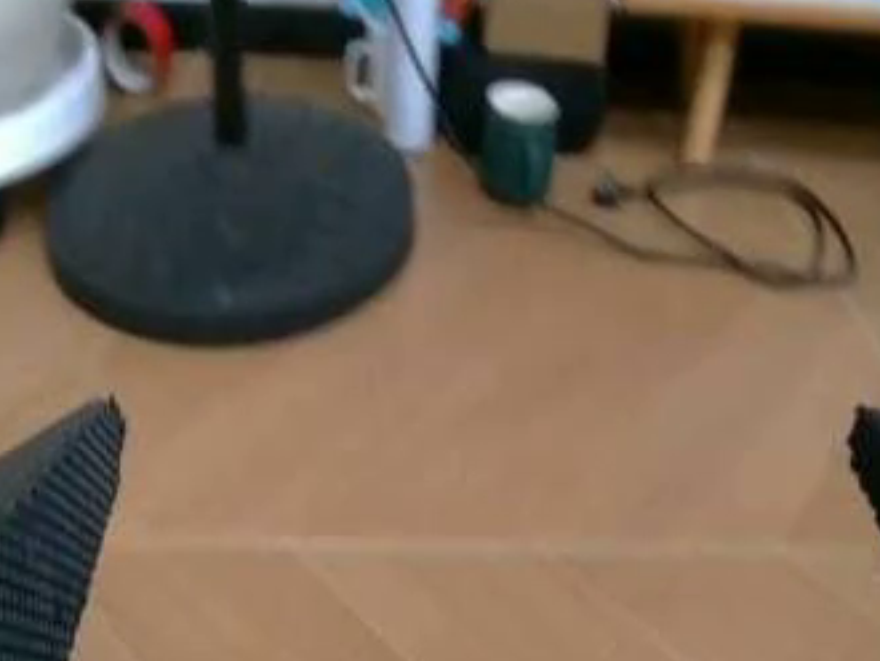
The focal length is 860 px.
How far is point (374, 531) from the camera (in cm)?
71.0
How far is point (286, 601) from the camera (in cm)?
65.9
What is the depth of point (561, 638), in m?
0.650
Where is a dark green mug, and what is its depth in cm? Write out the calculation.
Pixel: (518, 147)
Endpoints: (484, 139), (556, 146)
Size in pixels = √((556 - 484)² + (146 - 139)²) = 72 px
Physical size ≈ 8.6 cm
Distance = focal length · physical size / size in pixels = 860 · 8.6 / 72 = 102.7 cm
